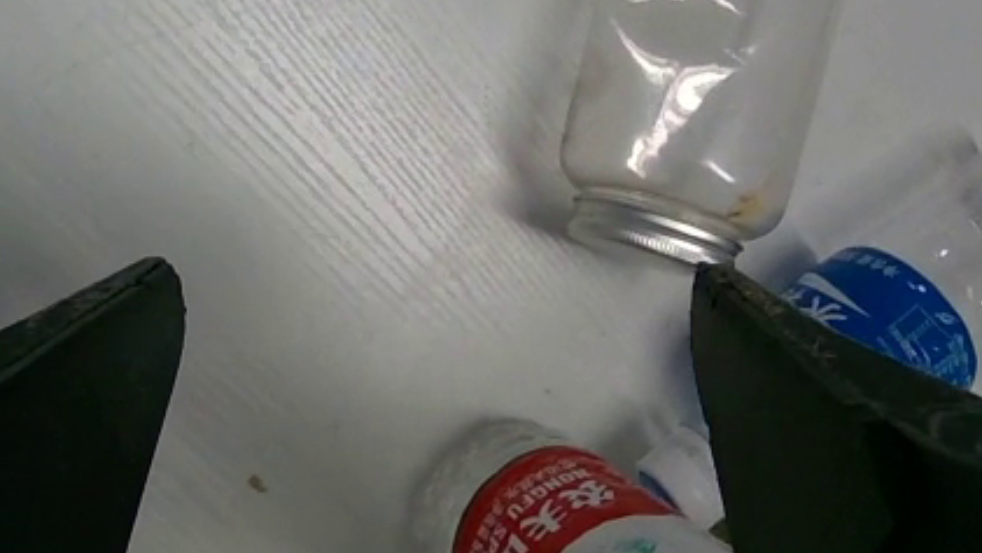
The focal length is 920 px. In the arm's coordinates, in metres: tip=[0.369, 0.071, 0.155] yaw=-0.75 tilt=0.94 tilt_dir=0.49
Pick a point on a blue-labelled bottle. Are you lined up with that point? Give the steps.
Blue-labelled bottle: at (973, 262)
Spot straight below the gripper: (262, 228)
Offset right in the picture ~ 0.295 m
Offset up in the picture ~ -0.020 m
Picture right, in the arm's axes = (cos(yaw), sin(yaw)) = (cos(-0.75), sin(-0.75)) = (0.732, -0.682)
Picture up, in the arm's axes = (-sin(yaw), cos(yaw)) = (0.682, 0.732)
Move = offset right * picture right + offset up * picture up = 0.295 * (0.732, -0.682) + (-0.020) * (0.682, 0.732) = (0.202, -0.216) m
Target = tip + move = (0.369, 0.071) + (0.202, -0.216) = (0.571, -0.145) m
Distance to move = sqrt(0.202**2 + (-0.216)**2) = 0.296 m
Lined up (within 0.02 m)? 0.296 >= 0.02, so no
